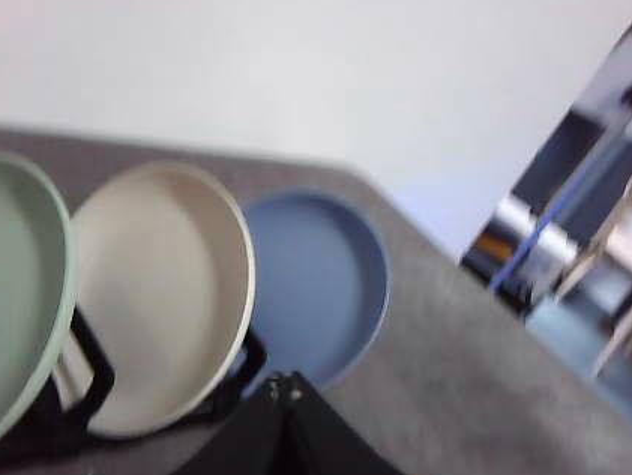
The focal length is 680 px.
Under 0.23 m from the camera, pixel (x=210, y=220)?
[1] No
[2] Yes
[1] No

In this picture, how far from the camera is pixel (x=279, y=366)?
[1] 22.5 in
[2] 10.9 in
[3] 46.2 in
[1] 22.5 in

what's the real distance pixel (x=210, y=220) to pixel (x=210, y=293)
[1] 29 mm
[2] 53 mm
[2] 53 mm

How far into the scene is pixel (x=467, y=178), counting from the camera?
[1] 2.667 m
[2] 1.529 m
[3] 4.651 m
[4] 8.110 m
[2] 1.529 m

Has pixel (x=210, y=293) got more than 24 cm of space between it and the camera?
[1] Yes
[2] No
[1] Yes

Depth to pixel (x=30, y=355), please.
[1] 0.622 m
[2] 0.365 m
[2] 0.365 m

